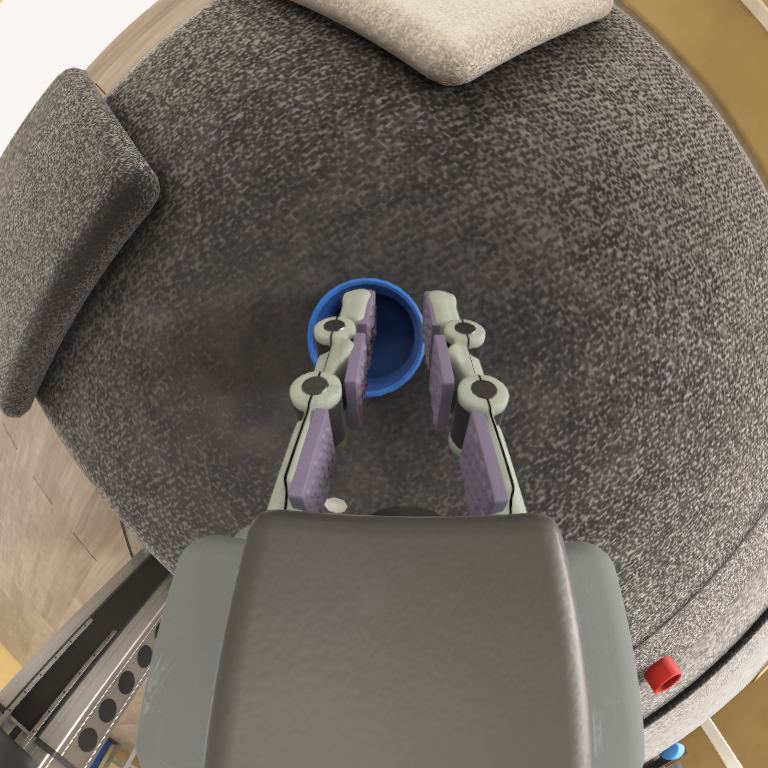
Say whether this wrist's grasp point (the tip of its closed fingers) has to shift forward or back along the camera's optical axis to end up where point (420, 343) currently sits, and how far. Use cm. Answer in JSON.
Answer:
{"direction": "forward", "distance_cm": 4.0}

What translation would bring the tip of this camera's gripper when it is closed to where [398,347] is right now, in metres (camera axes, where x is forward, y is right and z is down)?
(0.087, 0.003, -0.004)

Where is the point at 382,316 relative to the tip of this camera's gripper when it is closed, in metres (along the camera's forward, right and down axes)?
(0.084, -0.007, -0.024)

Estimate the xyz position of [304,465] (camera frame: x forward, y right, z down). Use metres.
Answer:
(0.078, -0.018, 0.019)

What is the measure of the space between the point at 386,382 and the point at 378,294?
0.06 meters

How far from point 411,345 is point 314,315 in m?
0.07

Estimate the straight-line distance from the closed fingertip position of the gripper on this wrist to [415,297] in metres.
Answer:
0.09

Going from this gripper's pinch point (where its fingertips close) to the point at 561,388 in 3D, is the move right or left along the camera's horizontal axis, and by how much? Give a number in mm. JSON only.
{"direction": "right", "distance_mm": 122}

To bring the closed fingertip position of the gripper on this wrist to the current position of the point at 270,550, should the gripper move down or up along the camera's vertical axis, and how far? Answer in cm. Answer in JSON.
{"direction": "down", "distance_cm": 3.4}

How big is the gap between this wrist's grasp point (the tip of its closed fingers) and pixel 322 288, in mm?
107

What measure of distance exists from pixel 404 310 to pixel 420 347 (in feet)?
0.17

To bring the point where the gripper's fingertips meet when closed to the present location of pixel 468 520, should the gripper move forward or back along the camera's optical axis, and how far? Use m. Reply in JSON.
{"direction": "back", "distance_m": 0.108}

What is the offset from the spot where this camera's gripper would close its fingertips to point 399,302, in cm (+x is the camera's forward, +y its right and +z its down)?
(7.7, 0.4, -3.2)

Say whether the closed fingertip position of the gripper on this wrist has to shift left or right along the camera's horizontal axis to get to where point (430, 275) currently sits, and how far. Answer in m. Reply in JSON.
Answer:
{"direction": "right", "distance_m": 0.024}

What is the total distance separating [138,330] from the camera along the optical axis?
0.23 m

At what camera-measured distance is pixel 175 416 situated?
24.1cm

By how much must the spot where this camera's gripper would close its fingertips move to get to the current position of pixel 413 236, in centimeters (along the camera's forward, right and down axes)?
(7.8, 1.3, -7.8)

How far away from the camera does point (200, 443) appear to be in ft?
0.80

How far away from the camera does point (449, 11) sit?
0.14 meters

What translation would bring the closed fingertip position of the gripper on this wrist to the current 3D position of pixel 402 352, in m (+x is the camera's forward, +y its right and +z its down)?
(0.088, 0.006, -0.001)
